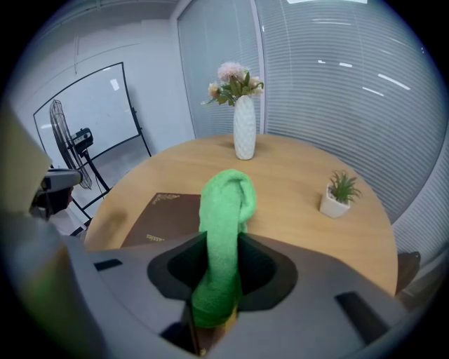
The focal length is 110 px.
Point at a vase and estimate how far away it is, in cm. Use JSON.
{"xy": [245, 112], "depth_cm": 26.9}
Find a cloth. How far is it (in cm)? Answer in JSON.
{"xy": [228, 196], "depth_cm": 10.2}
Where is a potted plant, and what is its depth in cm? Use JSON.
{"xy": [236, 89], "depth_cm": 24.3}
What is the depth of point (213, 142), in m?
0.561
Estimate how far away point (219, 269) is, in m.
0.081
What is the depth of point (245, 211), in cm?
10.3
